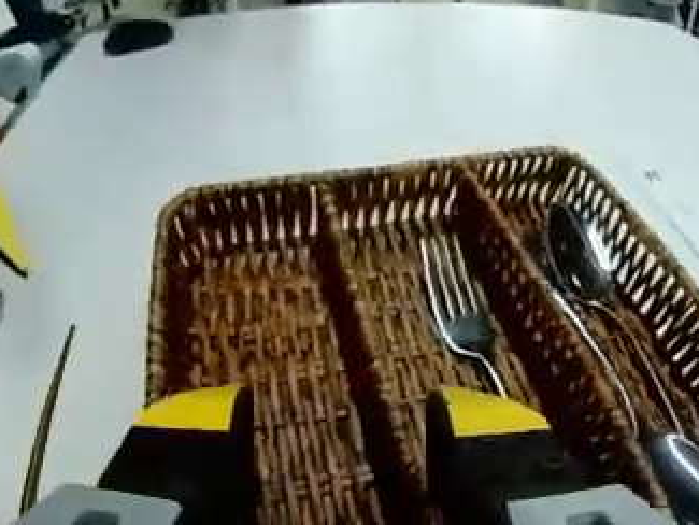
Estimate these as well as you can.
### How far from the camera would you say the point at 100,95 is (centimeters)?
41.9 centimeters.

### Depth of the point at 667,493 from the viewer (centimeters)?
14.0 centimeters.

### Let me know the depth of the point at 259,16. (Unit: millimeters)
600 millimeters.

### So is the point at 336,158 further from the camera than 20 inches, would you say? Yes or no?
No.

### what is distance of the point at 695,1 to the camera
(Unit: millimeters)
2218 millimeters.

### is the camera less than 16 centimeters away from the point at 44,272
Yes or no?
No.

